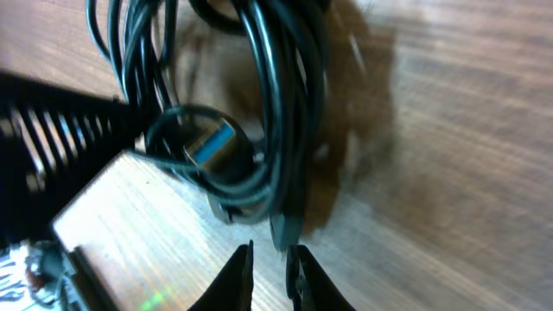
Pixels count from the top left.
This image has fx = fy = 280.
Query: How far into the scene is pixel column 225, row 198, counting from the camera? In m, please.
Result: Roughly 0.124 metres
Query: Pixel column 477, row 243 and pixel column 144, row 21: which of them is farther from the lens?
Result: Pixel column 144, row 21
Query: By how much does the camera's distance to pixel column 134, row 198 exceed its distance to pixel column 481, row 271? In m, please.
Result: Roughly 0.160 metres
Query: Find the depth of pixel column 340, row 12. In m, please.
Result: Roughly 0.101 metres
